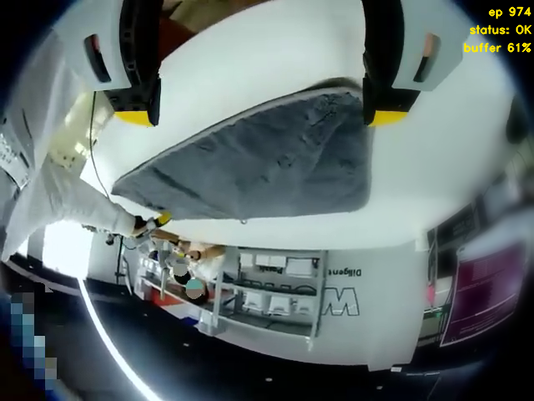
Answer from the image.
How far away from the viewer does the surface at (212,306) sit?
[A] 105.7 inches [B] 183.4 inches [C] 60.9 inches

[A] 105.7 inches

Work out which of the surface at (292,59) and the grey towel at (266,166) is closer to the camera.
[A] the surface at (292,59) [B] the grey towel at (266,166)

[A] the surface at (292,59)

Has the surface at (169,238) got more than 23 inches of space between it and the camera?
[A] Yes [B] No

[A] Yes

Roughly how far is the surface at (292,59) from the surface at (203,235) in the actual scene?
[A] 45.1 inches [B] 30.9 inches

[A] 45.1 inches

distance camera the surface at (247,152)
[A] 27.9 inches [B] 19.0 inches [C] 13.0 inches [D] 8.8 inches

[D] 8.8 inches

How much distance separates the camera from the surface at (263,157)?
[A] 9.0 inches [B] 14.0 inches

[A] 9.0 inches

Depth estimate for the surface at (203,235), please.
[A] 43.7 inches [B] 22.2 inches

[A] 43.7 inches

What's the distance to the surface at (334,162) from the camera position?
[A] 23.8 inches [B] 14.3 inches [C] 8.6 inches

[C] 8.6 inches

